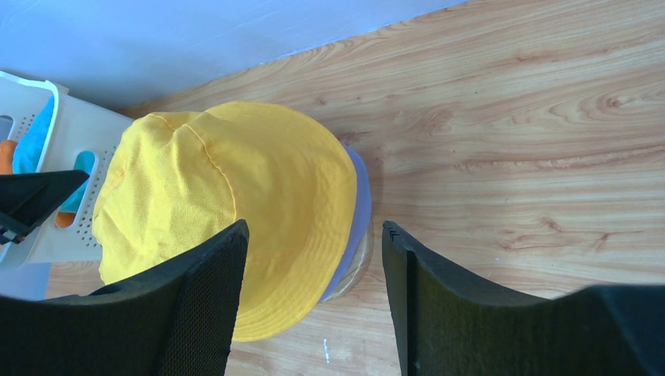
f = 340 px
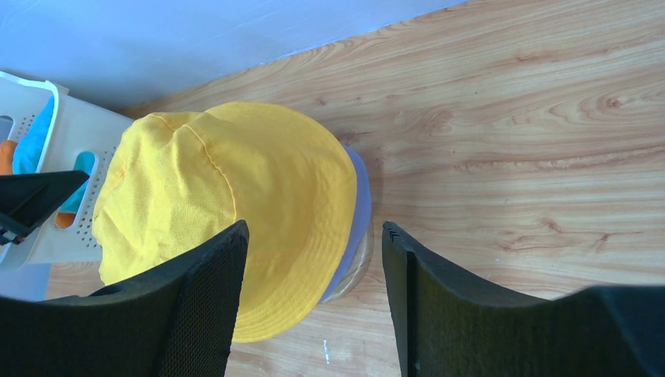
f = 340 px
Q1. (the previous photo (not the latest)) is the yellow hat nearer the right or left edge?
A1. Left

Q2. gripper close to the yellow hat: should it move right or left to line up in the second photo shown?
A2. Left

